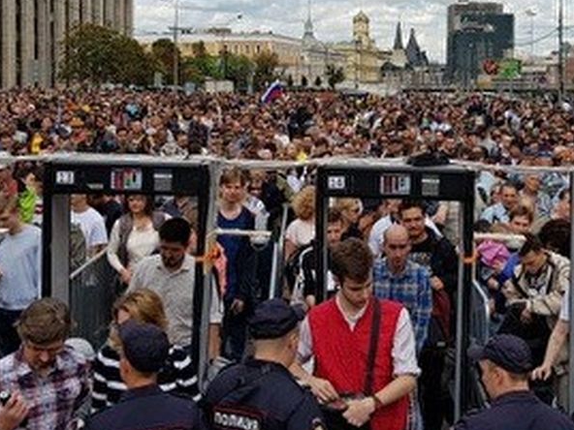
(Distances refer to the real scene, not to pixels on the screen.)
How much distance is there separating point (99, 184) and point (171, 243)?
58 centimetres

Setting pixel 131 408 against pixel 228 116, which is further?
pixel 228 116

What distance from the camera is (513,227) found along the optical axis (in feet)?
32.0

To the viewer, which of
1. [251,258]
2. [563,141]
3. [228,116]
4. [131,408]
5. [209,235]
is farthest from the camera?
[228,116]

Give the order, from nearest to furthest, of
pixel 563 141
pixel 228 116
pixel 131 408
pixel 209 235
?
pixel 131 408, pixel 209 235, pixel 563 141, pixel 228 116

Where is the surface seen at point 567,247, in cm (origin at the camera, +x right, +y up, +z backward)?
(201, -24, -793)

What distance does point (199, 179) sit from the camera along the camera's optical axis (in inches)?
277

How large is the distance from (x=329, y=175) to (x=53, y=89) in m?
62.1

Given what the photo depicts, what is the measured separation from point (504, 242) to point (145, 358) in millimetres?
4898

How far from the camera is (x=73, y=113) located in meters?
30.0

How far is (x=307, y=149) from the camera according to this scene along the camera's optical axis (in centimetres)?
1657

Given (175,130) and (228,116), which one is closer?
(175,130)

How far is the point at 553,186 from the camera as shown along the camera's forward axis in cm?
1291

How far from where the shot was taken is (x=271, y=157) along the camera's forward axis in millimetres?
15075

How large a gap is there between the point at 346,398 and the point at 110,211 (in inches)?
276

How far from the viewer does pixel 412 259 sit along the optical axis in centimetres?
815

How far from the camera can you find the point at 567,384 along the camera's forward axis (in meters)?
7.05

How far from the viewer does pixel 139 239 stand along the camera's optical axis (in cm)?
948

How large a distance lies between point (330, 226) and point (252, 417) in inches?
165

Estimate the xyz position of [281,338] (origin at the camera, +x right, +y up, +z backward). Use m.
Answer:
(-0.02, -0.52, -4.83)

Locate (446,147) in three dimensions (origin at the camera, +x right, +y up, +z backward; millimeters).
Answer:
(2733, 1151, -19073)

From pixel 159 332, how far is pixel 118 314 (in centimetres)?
105

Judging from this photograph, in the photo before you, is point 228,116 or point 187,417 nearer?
point 187,417
